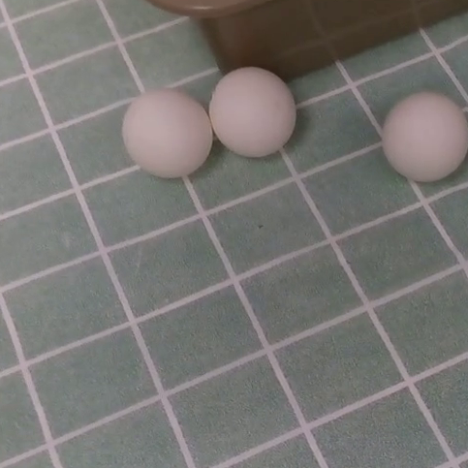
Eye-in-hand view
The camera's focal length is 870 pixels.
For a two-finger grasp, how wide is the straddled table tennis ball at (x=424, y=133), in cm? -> Roughly 3.9 cm.
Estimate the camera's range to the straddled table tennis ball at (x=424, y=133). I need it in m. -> Roughly 0.385 m.
